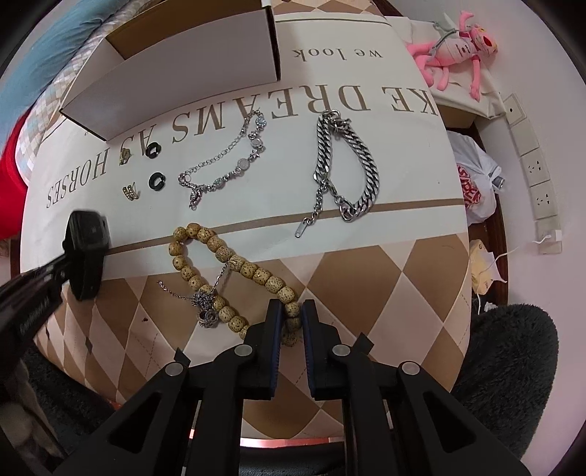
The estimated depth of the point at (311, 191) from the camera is 0.135 meters.
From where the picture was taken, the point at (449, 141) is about 0.133 meters away.
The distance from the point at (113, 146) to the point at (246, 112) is 0.138 meters.
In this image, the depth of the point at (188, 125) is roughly 0.144 meters.
